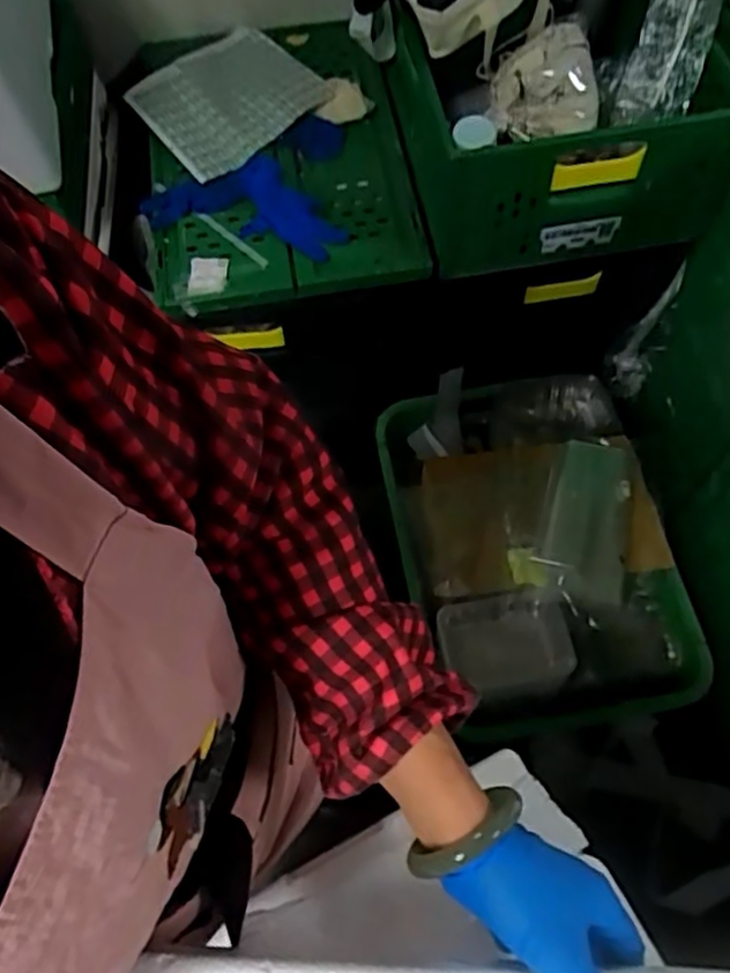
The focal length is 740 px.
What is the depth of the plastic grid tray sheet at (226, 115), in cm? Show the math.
Edge pixels: (167, 148), (290, 53)
Actual size ≈ 22.1 cm
Size in pixels = √((290 - 167)² + (148 - 53)²) = 155 px
Distance = focal length × actual size / size in pixels = 740 × 22.1 / 155 = 105.5 cm
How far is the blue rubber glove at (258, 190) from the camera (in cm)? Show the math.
Edge pixels: (152, 228), (340, 228)
Actual size ≈ 25.5 cm
Size in pixels = 340 - 152 = 188 px
Distance = focal length × actual size / size in pixels = 740 × 25.5 / 188 = 100.4 cm
